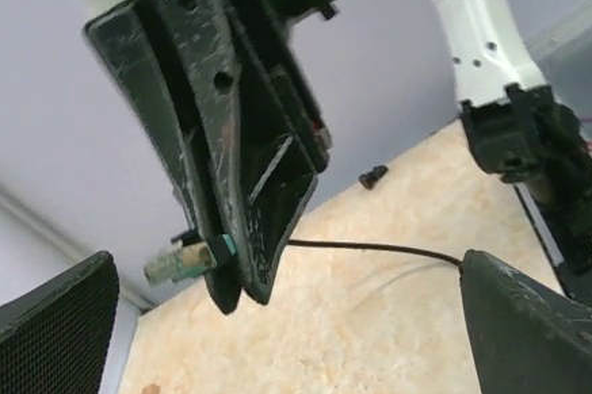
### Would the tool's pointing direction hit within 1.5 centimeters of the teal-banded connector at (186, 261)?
No.

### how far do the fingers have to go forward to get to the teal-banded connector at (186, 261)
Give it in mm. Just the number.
13

